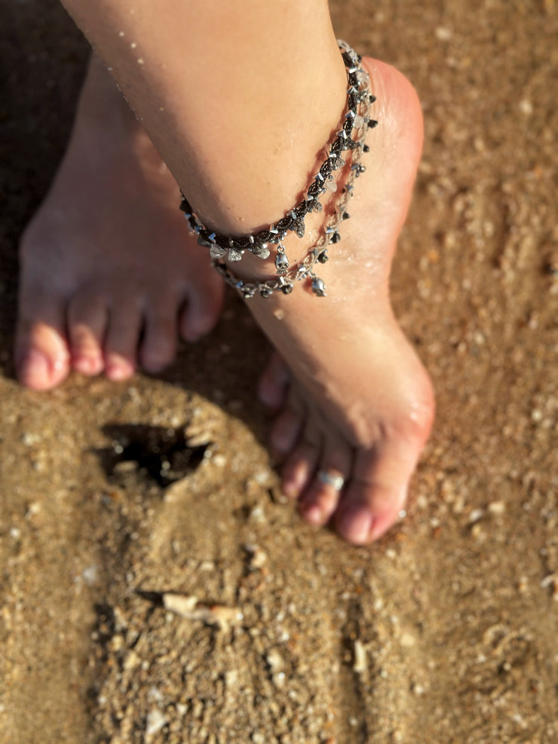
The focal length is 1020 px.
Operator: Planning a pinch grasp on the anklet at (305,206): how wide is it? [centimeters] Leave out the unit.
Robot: 7
